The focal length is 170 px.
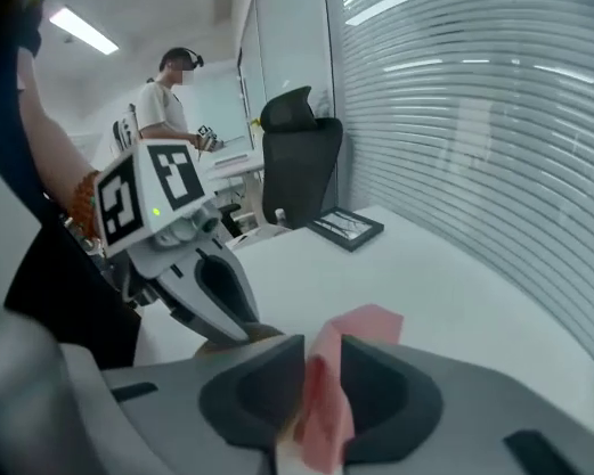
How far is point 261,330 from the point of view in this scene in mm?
156

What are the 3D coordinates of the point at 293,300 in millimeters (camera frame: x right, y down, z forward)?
(-6, 92, 244)

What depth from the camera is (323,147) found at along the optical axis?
56.4 centimetres

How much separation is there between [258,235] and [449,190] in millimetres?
664

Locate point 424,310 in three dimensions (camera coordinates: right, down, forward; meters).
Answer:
(0.169, 0.097, 0.179)

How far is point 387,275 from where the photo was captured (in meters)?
0.245

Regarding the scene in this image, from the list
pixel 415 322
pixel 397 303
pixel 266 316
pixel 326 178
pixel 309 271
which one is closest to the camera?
pixel 415 322

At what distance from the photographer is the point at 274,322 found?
0.218 meters

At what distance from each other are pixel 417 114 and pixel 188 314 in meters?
0.503

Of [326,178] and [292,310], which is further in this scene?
[326,178]

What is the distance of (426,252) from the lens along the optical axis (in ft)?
0.870

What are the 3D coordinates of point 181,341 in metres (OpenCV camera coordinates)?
(-0.178, 0.149, 0.213)

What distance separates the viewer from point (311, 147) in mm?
604

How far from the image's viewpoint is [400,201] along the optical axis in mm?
420

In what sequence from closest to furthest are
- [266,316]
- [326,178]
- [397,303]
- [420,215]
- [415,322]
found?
[415,322] < [397,303] < [266,316] < [420,215] < [326,178]

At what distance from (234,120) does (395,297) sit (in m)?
3.697

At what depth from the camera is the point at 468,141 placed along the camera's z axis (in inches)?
7.88

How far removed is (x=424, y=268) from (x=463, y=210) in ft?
0.536

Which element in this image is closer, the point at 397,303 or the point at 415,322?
the point at 415,322

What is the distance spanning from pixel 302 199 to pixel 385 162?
1.173ft

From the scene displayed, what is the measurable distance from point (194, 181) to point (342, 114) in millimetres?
584

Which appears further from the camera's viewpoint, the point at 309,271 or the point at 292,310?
the point at 309,271

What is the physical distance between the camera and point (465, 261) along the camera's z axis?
22.3 cm
